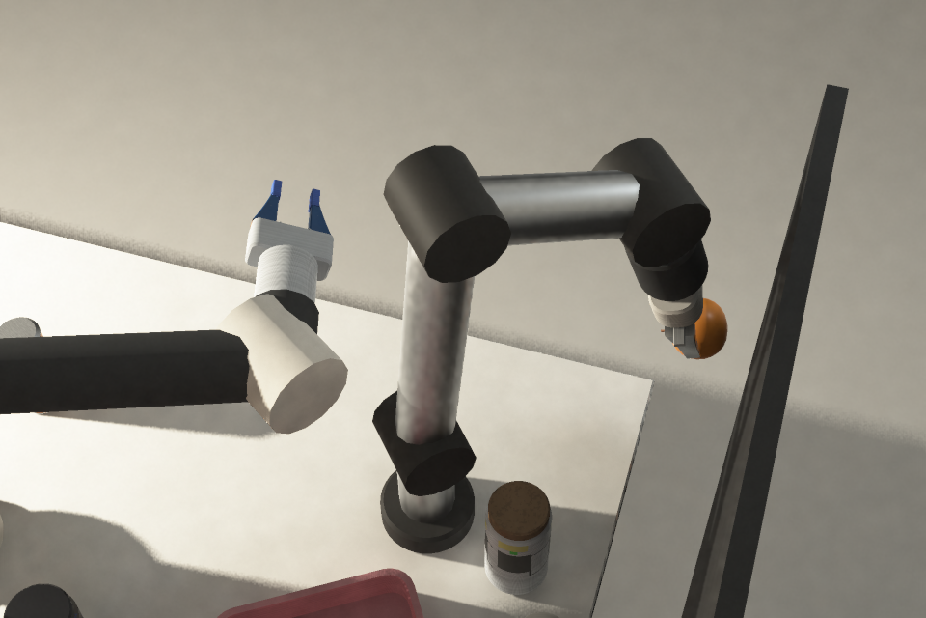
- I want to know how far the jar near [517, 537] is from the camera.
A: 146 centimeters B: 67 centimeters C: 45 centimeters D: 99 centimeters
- A
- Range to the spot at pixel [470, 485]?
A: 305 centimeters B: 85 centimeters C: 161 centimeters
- C
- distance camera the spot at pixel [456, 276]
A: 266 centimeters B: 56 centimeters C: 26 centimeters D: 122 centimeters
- D
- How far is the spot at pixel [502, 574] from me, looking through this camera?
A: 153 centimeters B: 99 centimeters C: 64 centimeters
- A
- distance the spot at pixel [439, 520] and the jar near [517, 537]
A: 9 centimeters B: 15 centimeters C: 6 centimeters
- B
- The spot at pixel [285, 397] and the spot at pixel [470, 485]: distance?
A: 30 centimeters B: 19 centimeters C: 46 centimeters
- A
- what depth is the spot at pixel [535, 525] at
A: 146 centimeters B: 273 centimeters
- A
